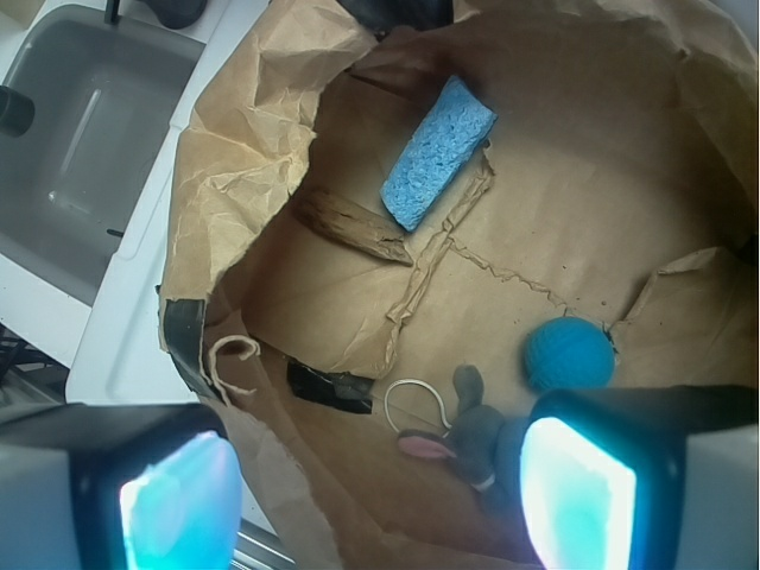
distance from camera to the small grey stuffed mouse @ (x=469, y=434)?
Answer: 0.189 m.
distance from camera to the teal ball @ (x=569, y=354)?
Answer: 0.183 m.
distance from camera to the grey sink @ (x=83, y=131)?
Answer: 0.317 m.
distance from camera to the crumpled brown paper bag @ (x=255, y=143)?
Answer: 0.115 m.
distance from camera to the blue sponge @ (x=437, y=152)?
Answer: 0.181 m.
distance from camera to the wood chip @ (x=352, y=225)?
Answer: 0.200 m.
